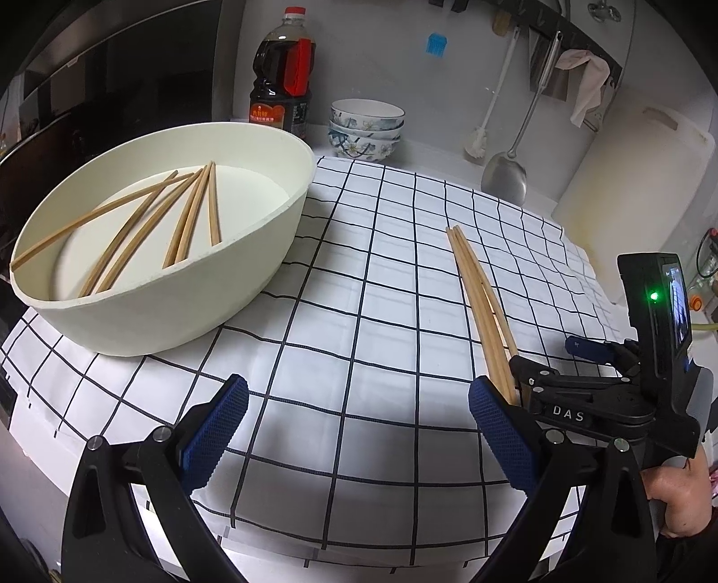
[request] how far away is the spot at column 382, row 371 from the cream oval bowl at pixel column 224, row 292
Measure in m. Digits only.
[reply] 0.112
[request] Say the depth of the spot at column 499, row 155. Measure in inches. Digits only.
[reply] 15.3
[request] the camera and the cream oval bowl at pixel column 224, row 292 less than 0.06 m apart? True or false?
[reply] false
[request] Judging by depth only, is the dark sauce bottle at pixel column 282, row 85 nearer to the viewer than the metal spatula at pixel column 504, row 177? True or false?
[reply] true
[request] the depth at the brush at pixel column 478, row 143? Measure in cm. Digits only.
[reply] 41.9
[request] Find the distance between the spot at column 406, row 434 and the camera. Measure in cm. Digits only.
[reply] 15.3
